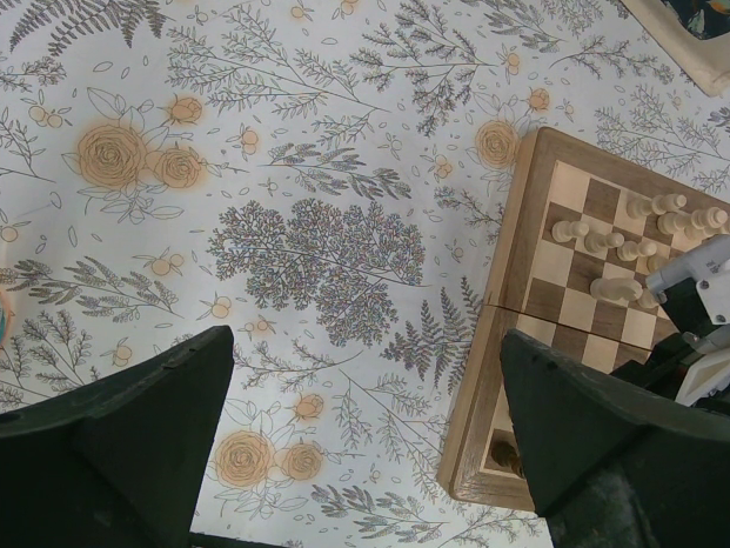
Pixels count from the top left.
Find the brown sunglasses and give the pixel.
No brown sunglasses in view, so I can't say.

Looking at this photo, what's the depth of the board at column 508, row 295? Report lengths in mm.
338 mm

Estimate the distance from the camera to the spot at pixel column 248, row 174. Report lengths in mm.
318 mm

